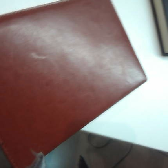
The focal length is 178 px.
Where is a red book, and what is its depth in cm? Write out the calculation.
Pixel: (44, 74)
Opposite edges: (18, 11), (86, 124)
Size in pixels = sqrt((86 - 18)**2 + (124 - 11)**2) = 132 px
True size ~ 14.5 cm
Depth = focal length * true size / size in pixels = 178 * 14.5 / 132 = 19.6 cm
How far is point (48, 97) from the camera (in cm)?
19.1
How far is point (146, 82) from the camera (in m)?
0.30
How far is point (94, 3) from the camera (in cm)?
24.2
